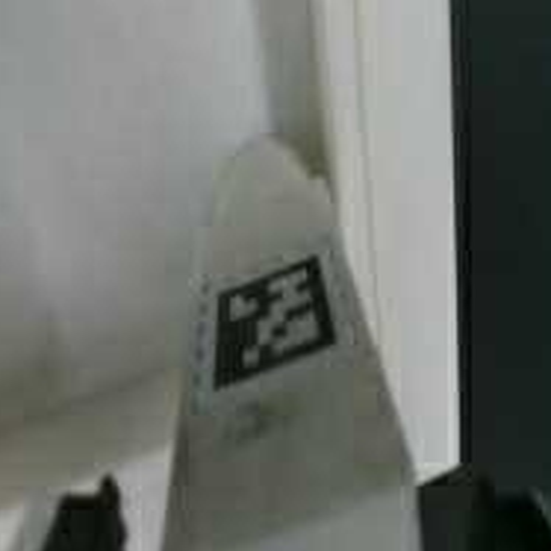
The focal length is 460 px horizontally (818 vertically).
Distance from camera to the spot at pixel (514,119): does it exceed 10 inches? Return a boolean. False
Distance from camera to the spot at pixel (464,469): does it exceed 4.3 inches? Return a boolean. True
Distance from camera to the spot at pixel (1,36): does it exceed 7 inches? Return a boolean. False
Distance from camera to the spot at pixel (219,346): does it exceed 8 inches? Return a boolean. False
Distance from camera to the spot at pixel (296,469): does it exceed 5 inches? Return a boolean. False
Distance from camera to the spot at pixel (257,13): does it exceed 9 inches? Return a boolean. False
